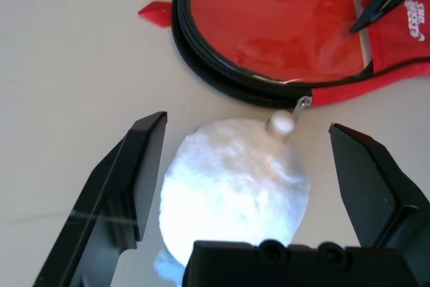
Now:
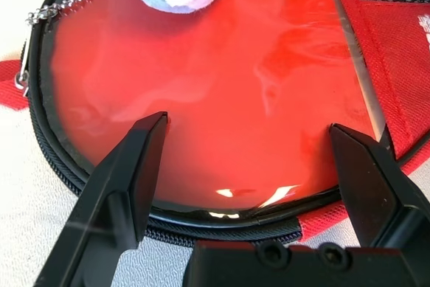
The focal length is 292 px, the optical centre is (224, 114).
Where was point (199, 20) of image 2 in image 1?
out of view
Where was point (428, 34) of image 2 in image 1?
[408, 10]
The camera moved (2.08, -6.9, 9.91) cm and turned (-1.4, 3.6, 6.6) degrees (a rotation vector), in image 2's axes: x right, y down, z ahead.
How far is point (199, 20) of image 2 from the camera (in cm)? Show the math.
In image 1: out of view, so can't triangulate
Depth by eye ≈ 15.6 cm
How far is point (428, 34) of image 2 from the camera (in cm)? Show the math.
In image 1: (408, 10)
Lens distortion: small
Corrected for the turn = (408, 10) rotated by (1.4, -3.6, -6.6) degrees = (372, -13)
Parallax in x = 372 − 428 = -56 px
Pixels from centre = 372 − 224 = 148 px
Depth = (focal length × move right − pixels from centre × move ahead) ÷ parallax = (292 × 2.08 − 148 × 9.91) ÷ (-56) = (607.36 − 1466.68) ÷ (-56) = -859.32 ÷ (-56) = 15.3 cm
